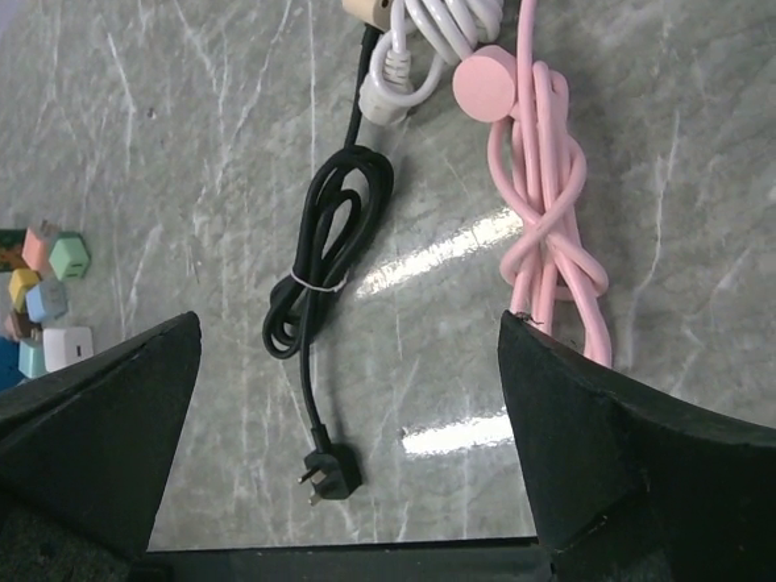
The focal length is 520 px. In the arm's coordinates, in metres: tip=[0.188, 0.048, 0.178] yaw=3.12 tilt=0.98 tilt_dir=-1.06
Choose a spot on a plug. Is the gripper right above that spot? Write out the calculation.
Plug: pixel (335, 477)
Where the gripper would land: (530, 282)
Gap right in the picture ≈ -0.137 m
Gap up in the picture ≈ -0.148 m
Picture right, in the arm's axes = (cos(yaw), sin(yaw)) = (cos(3.12), sin(3.12)) = (-1.000, 0.022)
Picture up, in the arm's axes = (-sin(yaw), cos(yaw)) = (-0.022, -1.000)
Move = gap right · picture right + gap up · picture up = -0.137 · (-1.000, 0.022) + (-0.148) · (-0.022, -1.000) = (0.140, 0.145) m
New position = tip + move = (0.188, 0.048) + (0.140, 0.145) = (0.328, 0.193) m
Distance to move = √(0.140² + 0.145²) = 0.202 m
Lined up (within 0.02 m)? 0.202 ≥ 0.02, so no
